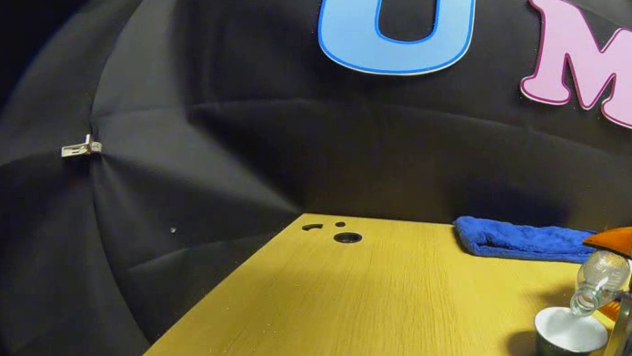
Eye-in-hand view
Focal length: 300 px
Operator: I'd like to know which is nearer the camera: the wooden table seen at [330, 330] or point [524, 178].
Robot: wooden table seen at [330, 330]
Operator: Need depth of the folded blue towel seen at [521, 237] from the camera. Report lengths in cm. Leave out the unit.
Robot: 50.4
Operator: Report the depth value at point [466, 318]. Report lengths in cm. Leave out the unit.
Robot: 27.7
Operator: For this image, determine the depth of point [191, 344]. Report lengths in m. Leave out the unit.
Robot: 0.262
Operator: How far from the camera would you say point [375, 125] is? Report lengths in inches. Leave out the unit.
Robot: 22.8
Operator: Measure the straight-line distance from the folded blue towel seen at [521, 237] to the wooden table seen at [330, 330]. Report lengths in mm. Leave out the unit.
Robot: 482
